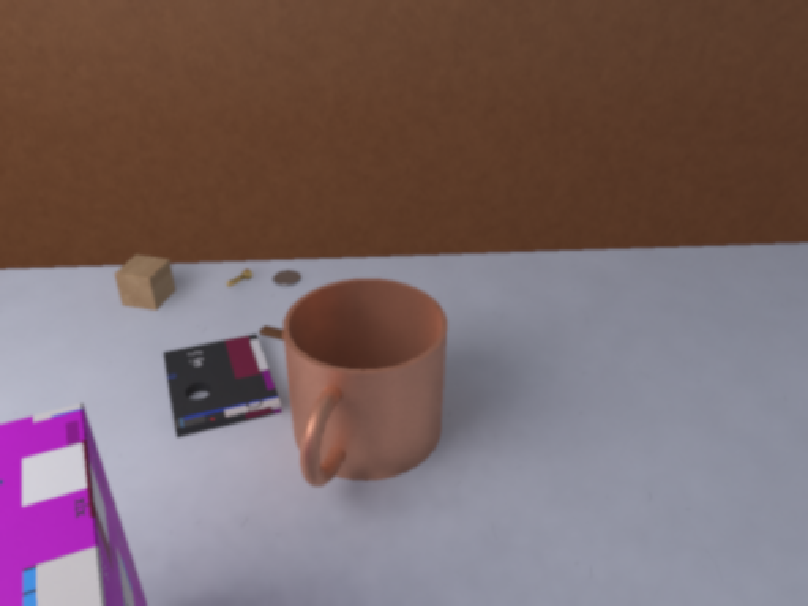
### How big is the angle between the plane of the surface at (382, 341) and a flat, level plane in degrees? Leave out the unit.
90

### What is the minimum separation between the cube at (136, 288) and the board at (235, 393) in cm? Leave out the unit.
6

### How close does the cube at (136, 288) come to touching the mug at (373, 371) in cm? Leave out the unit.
16

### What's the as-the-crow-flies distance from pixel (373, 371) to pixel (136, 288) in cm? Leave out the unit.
26

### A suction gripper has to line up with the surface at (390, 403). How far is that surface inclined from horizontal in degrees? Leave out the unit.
90

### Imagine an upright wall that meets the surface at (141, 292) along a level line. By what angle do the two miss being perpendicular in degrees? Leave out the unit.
90

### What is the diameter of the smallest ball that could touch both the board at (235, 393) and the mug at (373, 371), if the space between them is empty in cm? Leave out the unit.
1

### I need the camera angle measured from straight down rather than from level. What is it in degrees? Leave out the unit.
56

